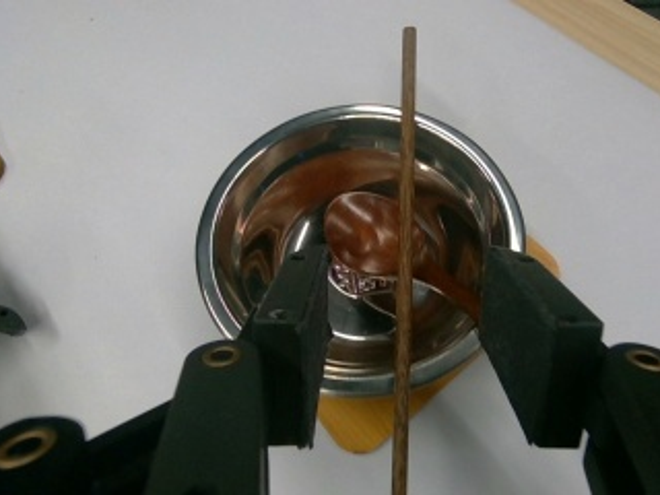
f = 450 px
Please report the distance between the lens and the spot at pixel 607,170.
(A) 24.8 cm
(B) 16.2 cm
A

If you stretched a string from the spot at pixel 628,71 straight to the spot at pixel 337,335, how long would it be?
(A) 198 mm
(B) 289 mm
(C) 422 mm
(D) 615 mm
B

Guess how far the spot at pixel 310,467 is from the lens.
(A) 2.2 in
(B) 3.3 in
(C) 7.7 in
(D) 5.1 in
C

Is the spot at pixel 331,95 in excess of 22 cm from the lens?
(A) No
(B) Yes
B

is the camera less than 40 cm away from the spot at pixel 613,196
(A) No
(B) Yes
B

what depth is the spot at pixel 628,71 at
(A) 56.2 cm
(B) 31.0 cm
B

